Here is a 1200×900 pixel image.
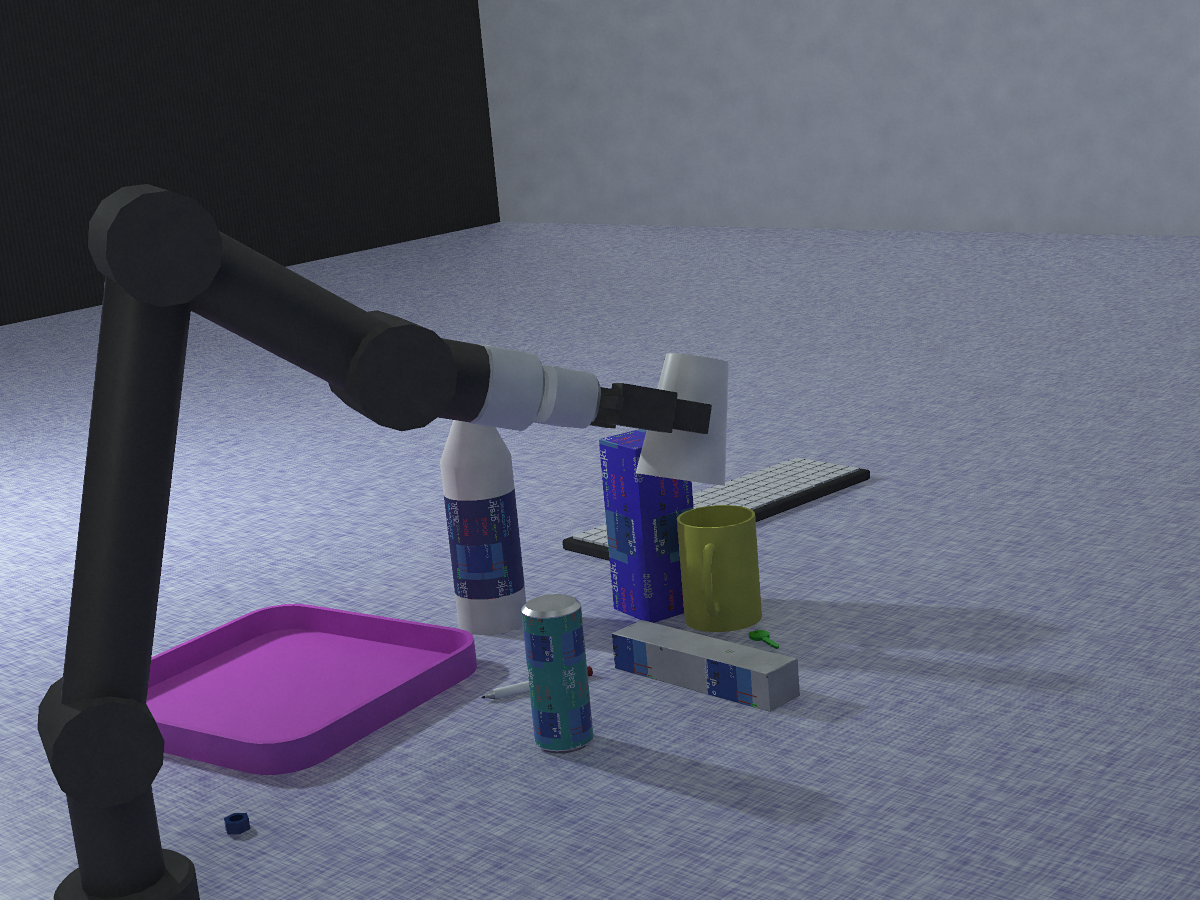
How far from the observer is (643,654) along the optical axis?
169.0cm

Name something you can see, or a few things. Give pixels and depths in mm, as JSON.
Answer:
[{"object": "cup", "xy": [686, 445], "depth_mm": 1392}, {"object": "key", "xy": [763, 637], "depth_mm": 1764}]

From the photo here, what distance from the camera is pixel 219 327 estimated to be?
401.9 cm

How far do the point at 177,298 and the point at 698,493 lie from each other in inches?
45.19

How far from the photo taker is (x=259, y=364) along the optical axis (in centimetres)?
351.5

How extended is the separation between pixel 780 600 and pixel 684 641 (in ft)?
0.764

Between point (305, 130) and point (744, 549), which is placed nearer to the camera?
point (744, 549)

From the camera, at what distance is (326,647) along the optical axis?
1849 mm

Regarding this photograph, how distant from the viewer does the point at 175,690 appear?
5.789ft

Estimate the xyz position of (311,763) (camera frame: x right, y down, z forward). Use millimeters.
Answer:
(-260, 282, 1558)

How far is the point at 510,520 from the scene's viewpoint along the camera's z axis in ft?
6.031

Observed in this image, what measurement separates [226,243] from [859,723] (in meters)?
0.708

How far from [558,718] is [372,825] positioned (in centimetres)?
19.3

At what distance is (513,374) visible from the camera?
4.337 ft

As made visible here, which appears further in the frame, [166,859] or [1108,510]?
[1108,510]

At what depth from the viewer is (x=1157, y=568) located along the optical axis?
1871 mm

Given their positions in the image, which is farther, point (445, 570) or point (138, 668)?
point (445, 570)

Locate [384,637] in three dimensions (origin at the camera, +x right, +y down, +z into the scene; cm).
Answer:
(-23.0, 20.0, 184.5)
